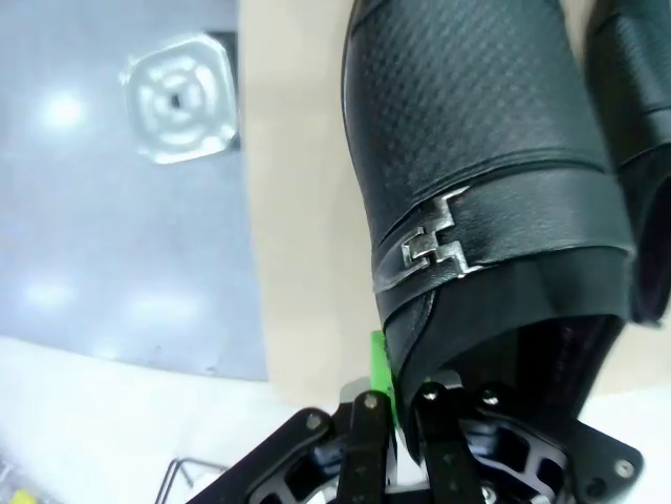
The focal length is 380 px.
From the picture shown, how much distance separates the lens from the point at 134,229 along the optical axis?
1226 mm

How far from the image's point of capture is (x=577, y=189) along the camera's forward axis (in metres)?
0.100

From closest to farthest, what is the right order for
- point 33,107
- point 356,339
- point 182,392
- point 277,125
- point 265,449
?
point 265,449 → point 277,125 → point 356,339 → point 33,107 → point 182,392

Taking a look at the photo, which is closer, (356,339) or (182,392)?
(356,339)

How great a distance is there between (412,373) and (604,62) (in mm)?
229

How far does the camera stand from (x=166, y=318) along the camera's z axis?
1404 mm

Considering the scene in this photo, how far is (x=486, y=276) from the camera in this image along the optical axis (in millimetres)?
102

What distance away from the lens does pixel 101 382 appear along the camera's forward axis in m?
1.506

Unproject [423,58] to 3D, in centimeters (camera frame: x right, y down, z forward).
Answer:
(2.8, -7.3, 11.5)

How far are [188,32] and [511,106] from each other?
116.2 centimetres

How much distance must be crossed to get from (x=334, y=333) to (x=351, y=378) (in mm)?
52

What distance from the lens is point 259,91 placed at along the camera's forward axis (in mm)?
226

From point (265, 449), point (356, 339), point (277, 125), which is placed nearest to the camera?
point (265, 449)

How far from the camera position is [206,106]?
2.276ft

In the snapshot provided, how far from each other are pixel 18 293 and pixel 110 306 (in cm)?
66.0

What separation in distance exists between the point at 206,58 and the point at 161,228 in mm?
735

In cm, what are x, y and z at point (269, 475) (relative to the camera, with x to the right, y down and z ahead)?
(-1.9, 5.3, 8.7)

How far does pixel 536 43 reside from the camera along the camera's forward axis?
0.349ft

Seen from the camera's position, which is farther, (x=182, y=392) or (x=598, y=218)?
(x=182, y=392)

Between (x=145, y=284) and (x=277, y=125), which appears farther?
(x=145, y=284)

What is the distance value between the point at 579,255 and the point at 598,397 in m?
0.341

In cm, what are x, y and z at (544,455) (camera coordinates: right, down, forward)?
(5.4, 4.9, 8.3)

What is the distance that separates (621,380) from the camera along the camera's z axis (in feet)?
1.043
